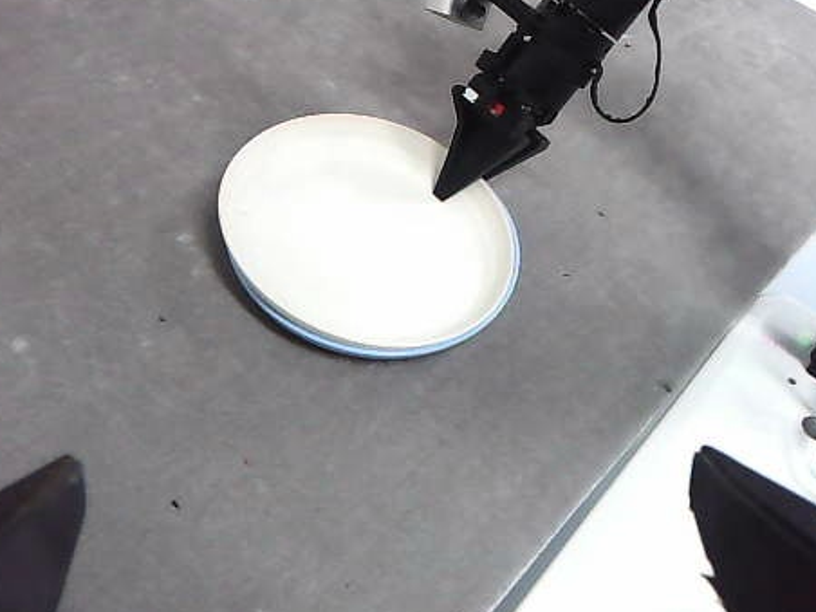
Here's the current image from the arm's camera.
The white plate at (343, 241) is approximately twenty-one centimetres in width.
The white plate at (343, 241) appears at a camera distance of fifty-six centimetres.
